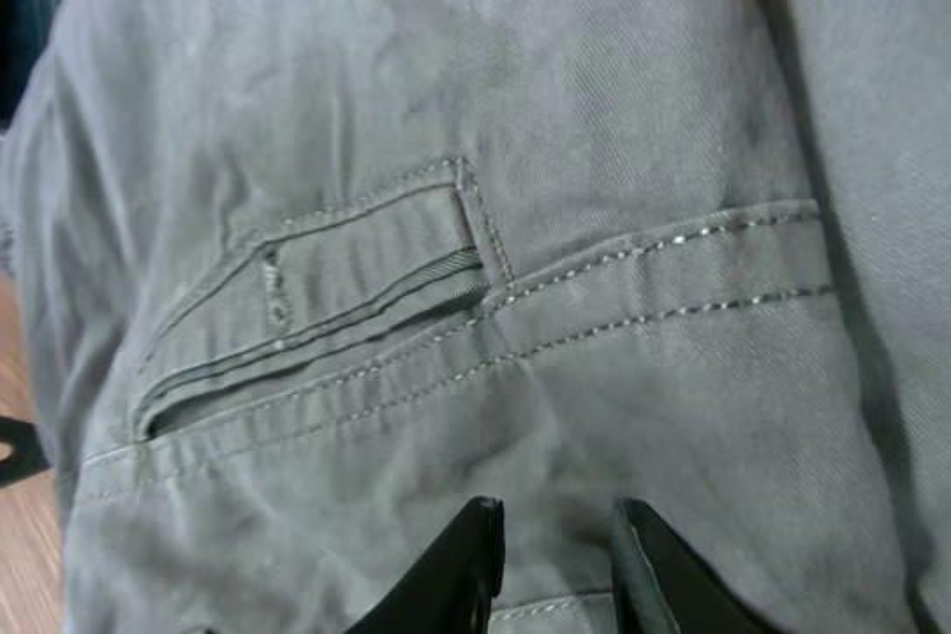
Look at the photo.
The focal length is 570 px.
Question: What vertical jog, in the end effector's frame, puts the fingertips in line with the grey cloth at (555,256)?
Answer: up: 3.3 centimetres

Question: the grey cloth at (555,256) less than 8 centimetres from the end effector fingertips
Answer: yes

